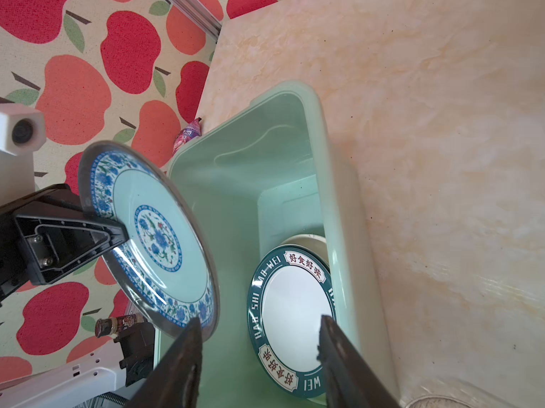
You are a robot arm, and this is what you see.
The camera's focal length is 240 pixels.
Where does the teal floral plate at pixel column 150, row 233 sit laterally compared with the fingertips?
8.5 centimetres to the left

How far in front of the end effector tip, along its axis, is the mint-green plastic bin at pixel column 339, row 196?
11.4 centimetres

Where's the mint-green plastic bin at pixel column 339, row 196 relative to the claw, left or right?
right

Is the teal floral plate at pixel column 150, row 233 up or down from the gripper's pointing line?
down

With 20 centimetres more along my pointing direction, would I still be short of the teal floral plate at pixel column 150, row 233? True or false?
false

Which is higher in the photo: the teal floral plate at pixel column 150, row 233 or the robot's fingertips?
the teal floral plate at pixel column 150, row 233

